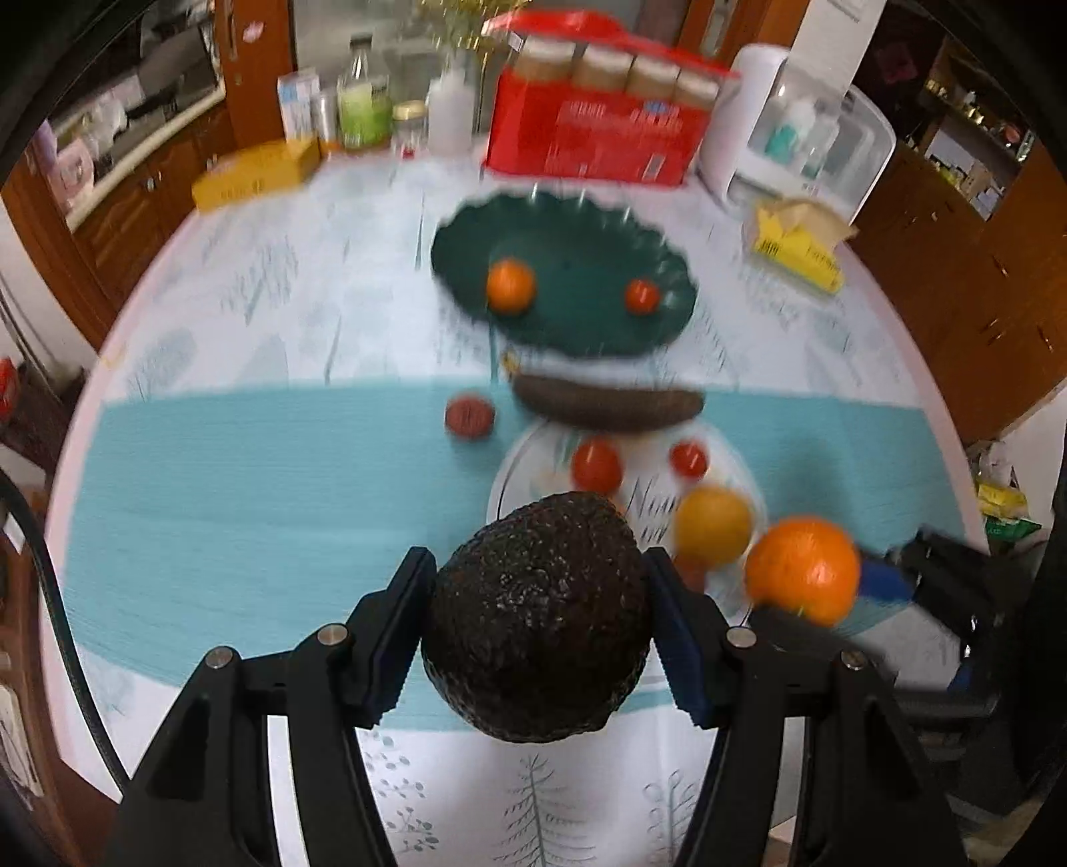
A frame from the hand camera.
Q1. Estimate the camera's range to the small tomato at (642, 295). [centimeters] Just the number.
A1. 31.9

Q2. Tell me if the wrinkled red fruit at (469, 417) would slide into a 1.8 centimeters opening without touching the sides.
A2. nope

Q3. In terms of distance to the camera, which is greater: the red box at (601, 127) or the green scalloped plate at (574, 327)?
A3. red box

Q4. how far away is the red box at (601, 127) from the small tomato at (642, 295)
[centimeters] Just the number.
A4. 25.5

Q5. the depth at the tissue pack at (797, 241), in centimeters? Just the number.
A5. 37.7

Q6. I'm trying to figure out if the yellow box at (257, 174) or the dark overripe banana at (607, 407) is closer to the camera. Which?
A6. dark overripe banana

